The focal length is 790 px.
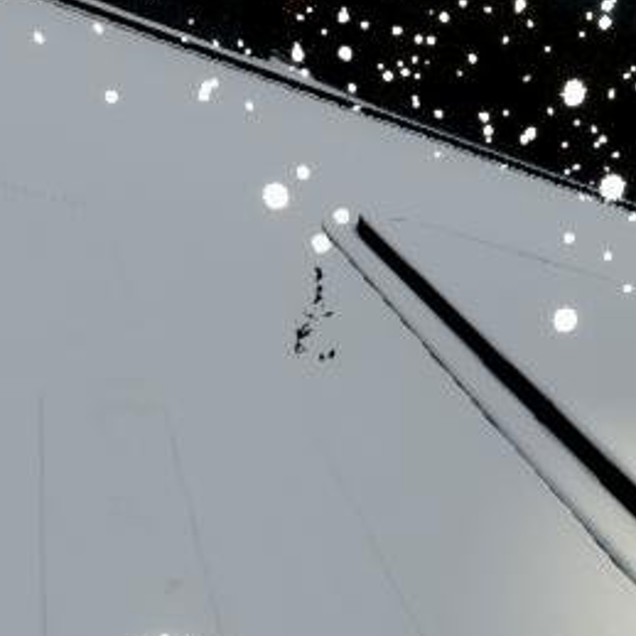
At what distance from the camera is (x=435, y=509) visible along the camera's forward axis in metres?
4.04

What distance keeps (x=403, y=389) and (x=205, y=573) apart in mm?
2786

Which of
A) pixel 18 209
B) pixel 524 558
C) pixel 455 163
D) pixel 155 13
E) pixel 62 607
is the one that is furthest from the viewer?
pixel 155 13

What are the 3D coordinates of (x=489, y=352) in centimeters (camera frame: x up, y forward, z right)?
(-30, 640, 142)

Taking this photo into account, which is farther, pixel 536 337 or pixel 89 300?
pixel 536 337

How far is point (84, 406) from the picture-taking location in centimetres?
406

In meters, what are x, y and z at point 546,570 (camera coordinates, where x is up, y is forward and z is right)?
(-1.29, 3.76, 1.17)

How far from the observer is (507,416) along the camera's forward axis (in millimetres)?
5467

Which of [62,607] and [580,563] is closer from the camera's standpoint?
[62,607]

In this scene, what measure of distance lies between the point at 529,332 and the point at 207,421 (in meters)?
3.81

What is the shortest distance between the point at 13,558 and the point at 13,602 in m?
0.24

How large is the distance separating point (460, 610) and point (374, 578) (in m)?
0.41

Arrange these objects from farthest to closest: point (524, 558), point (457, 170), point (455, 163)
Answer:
point (455, 163)
point (457, 170)
point (524, 558)

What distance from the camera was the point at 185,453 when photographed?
12.7 feet

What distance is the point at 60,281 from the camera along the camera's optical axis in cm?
553

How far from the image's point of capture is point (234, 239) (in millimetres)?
7871

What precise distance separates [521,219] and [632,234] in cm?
729

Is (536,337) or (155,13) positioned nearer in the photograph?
(536,337)

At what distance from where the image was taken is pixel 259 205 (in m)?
9.60

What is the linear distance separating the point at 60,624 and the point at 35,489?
807 millimetres

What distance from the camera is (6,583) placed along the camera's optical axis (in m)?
2.74

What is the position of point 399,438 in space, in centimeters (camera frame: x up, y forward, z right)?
(-74, 475, 50)

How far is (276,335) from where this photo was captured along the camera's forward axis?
583 cm
